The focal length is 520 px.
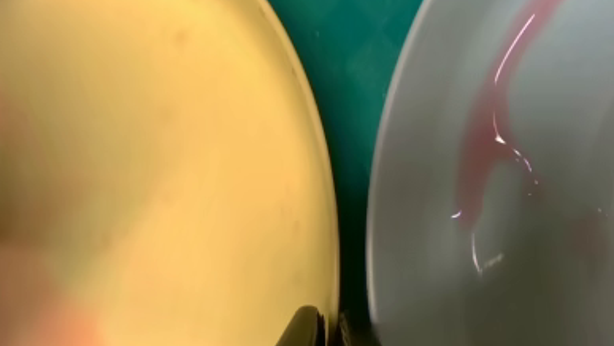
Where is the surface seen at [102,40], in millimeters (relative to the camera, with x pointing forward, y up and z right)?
(139, 36, -55)

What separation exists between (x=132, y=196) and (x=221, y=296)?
3.7 centimetres

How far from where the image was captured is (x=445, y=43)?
98 mm

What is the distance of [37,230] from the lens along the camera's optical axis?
0.488ft

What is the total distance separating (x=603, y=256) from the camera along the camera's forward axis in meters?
0.093

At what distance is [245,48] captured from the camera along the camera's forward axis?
4.79 inches

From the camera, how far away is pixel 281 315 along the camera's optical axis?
0.384ft

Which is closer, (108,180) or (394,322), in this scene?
(394,322)

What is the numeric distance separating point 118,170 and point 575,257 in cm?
11.1

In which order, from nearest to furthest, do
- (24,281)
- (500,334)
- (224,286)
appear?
1. (500,334)
2. (224,286)
3. (24,281)

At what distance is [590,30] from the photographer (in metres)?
0.095

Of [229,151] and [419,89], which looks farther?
[229,151]

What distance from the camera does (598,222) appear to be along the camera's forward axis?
9.3cm

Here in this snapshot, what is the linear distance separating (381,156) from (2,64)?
12.1 centimetres

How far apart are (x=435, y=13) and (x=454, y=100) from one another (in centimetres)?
1.7

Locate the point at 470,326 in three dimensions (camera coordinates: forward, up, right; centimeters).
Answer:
(9.8, -2.9, 3.1)

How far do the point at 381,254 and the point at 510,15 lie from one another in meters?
0.053

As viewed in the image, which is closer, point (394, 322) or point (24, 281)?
point (394, 322)

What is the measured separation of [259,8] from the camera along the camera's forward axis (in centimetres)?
11.6

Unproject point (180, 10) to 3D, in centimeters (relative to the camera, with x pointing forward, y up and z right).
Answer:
(12.9, 4.1, -3.2)

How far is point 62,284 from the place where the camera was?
5.71 inches

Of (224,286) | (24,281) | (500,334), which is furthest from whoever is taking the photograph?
(24,281)

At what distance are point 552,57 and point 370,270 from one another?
0.055 m
